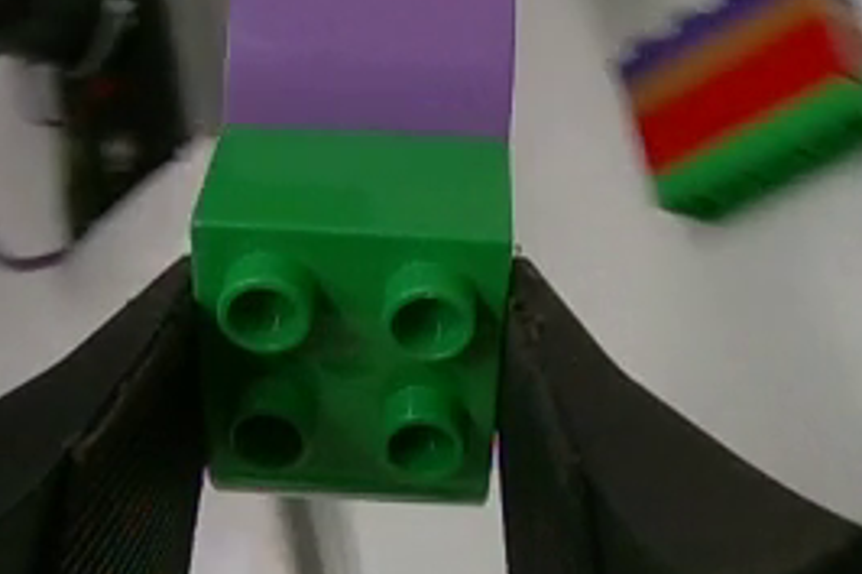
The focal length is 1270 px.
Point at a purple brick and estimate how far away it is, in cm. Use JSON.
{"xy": [380, 34], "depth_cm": 13.9}
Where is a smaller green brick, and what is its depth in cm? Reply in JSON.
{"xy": [818, 131], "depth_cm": 32.8}
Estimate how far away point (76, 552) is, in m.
0.081
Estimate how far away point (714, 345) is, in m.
0.369
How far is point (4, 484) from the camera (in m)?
0.082
